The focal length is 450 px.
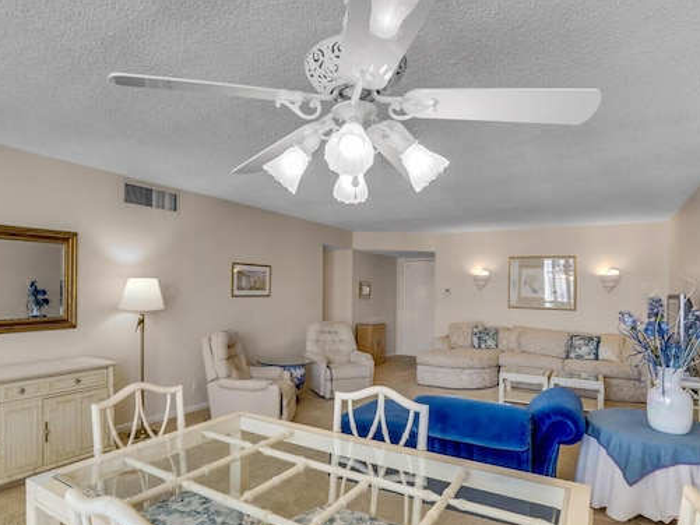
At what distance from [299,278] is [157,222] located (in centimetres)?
248

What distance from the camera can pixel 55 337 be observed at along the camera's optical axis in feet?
11.5

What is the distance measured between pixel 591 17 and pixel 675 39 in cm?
43

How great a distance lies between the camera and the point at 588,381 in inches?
201

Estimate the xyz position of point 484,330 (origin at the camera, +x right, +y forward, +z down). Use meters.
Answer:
(2.08, 7.07, 1.07)

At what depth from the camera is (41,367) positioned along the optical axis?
314cm

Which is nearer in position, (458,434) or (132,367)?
(458,434)

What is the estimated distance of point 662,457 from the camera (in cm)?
251

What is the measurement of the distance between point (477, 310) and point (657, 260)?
8.39 feet

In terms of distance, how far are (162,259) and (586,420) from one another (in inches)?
152

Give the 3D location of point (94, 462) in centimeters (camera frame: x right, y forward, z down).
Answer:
(-96, 162, 75)

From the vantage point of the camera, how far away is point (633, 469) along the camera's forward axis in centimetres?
257

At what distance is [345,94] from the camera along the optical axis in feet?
5.07

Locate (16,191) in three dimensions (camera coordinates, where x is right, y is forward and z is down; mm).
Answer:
(-2537, 3280, -535)

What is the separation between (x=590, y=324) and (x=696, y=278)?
239 cm

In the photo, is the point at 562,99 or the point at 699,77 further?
the point at 699,77

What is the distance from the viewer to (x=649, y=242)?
21.3ft

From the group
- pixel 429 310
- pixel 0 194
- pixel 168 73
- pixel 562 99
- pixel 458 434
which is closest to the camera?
pixel 562 99

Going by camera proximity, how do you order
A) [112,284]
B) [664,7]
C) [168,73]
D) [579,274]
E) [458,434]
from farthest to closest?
[579,274] > [112,284] > [458,434] > [168,73] > [664,7]

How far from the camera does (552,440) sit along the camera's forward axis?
264 cm

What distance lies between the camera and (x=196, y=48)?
1.88m

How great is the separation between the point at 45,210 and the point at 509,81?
11.4 feet

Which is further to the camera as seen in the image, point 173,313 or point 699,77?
point 173,313
